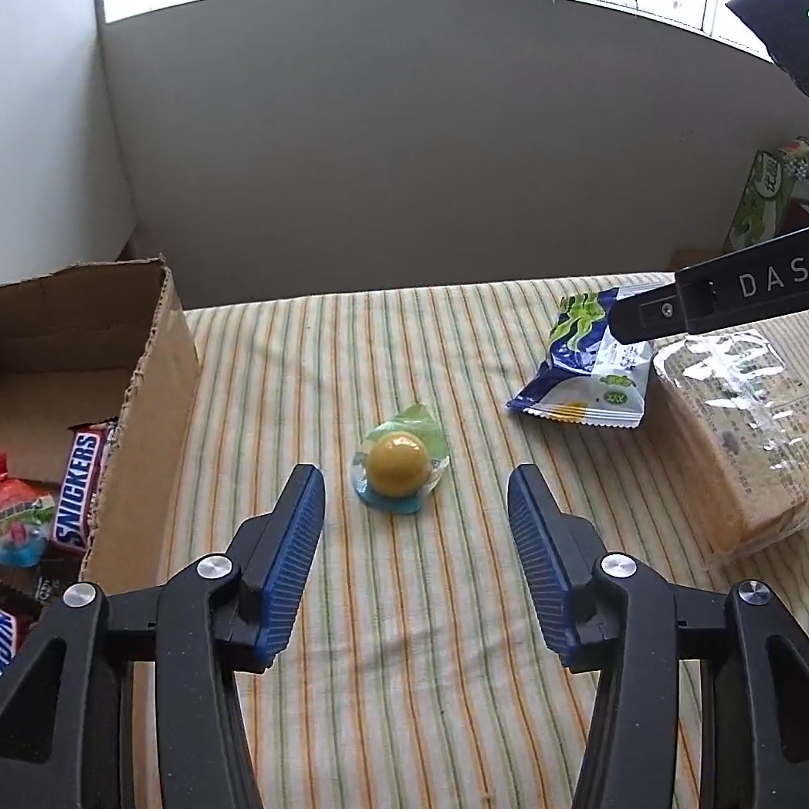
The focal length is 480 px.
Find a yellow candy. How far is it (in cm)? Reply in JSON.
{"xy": [397, 465], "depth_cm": 18.3}
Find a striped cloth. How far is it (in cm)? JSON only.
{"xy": [414, 712], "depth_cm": 12.6}
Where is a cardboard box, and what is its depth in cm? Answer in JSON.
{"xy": [28, 360], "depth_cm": 21.5}
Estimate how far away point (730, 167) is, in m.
0.718
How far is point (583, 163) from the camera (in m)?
0.684
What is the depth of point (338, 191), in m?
0.656
